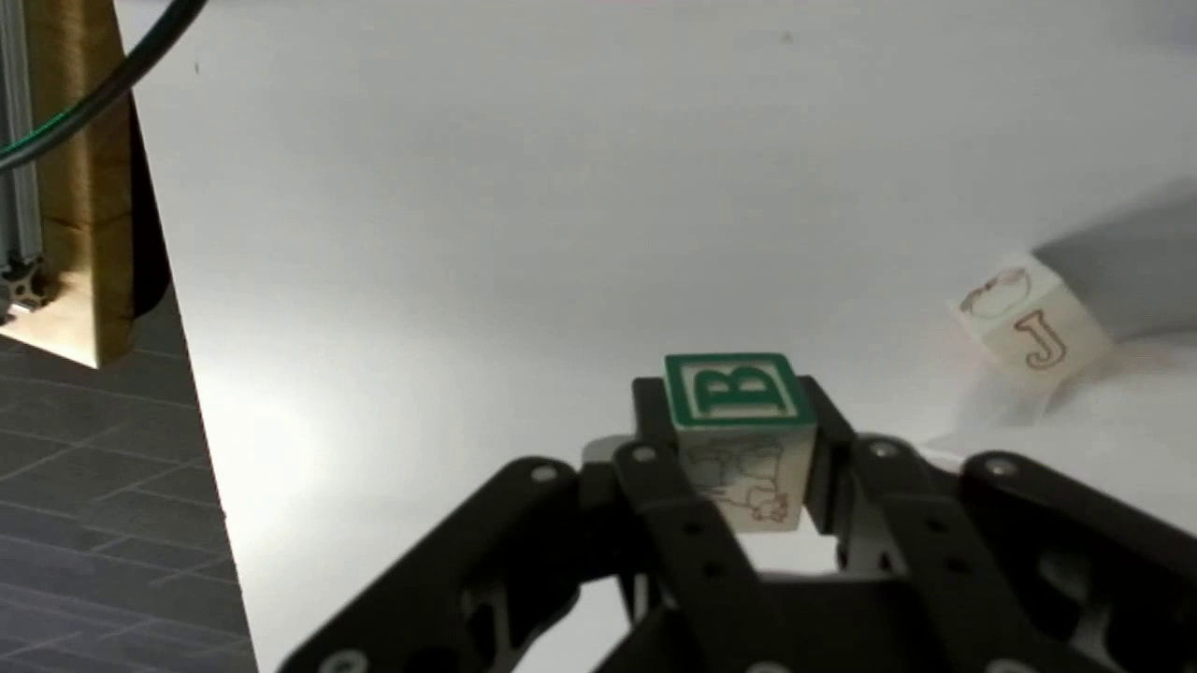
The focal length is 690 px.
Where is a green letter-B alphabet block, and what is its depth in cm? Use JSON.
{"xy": [741, 438], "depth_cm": 14.2}
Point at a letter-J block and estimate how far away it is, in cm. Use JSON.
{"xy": [1038, 323], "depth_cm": 21.4}
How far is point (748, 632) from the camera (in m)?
0.075
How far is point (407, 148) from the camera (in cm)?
25.9
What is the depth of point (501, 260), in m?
0.272
